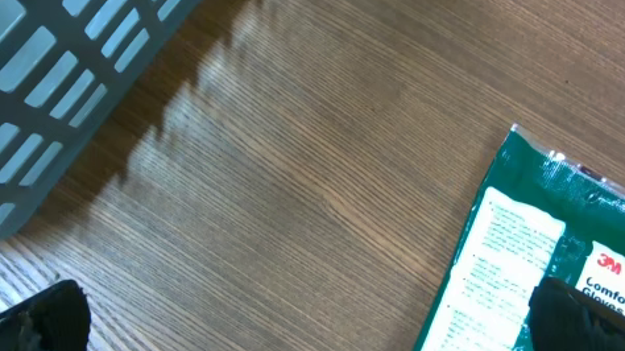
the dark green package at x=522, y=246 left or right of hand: right
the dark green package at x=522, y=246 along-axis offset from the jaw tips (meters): 0.14
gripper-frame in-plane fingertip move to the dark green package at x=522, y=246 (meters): 0.13 right; 0.09 down
